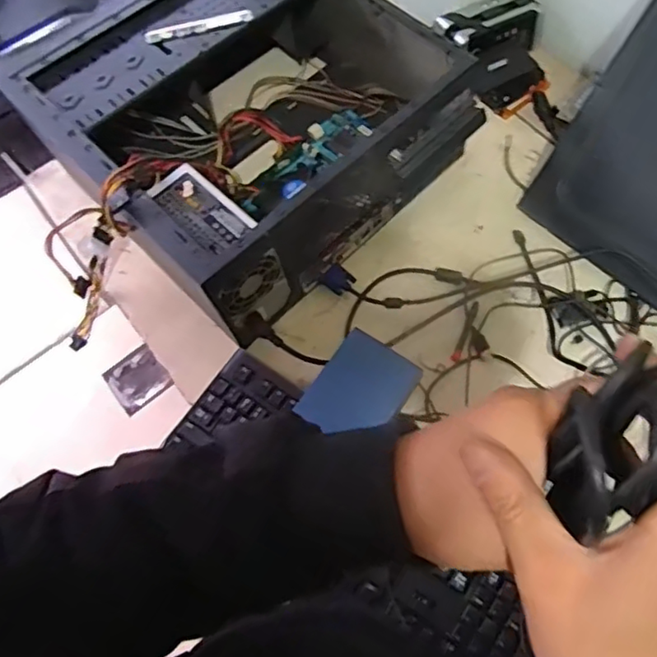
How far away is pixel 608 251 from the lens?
2.372 ft

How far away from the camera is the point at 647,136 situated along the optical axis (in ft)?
2.194

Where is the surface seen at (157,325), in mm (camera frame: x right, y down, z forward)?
(-202, -6, 760)

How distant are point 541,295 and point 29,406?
4.368ft

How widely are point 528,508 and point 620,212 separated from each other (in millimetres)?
597

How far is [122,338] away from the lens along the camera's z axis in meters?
1.586

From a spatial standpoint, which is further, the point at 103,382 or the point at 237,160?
the point at 103,382

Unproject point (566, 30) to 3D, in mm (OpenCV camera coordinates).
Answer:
(343, -431, 805)

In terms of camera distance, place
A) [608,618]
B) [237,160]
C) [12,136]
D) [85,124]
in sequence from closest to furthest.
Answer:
[608,618] → [85,124] → [237,160] → [12,136]

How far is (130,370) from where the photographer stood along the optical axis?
1590 mm

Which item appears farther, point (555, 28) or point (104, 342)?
point (104, 342)

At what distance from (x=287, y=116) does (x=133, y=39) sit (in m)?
0.227

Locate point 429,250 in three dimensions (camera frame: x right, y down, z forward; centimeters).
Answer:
(13.3, -10.3, 77.1)

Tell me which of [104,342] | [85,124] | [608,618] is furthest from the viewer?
[104,342]

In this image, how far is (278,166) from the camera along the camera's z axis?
797 millimetres

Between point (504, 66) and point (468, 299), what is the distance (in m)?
0.352

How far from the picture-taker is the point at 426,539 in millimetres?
257

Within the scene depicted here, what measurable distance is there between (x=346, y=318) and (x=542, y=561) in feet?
1.759

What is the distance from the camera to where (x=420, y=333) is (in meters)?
0.718

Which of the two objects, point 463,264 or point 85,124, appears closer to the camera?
point 85,124

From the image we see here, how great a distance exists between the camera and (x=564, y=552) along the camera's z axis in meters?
0.224

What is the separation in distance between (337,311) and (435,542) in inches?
20.06

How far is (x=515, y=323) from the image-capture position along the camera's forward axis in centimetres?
71.1
